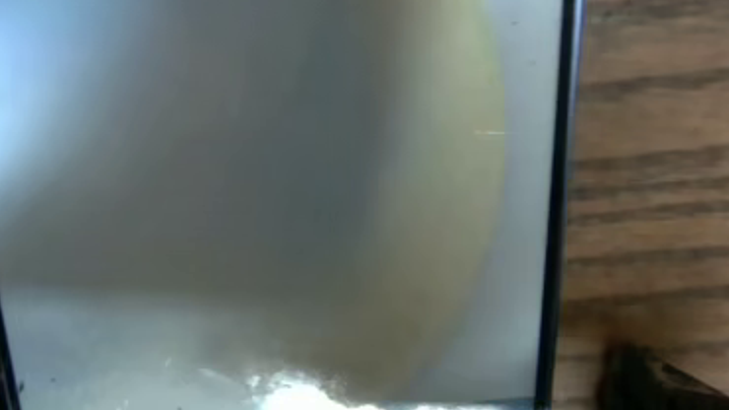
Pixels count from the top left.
i need the depth for the spot at pixel <621, 68>
Measure in cm. Just the number.
8.5
how far away is the spot at pixel <134, 105> from the camera in this shot
Measure in cm. Just the number.
8.0
Range to the spot at pixel <60, 178> (cm)? Just the number.
8.3
The spot at pixel <60, 178> and the spot at pixel <322, 129>: distance (cm)? Just the number.
3.6
What's the depth of the spot at pixel <532, 300> in this frame (cm)? Just the number.
9.4
What's the depth of the spot at pixel <322, 129> in this frame (cm)? Just the number.
8.2
Give an estimate of the distance between the spot at pixel <146, 113> and the spot at pixel <134, 105>. Measure in cm. Just the number.
0.2
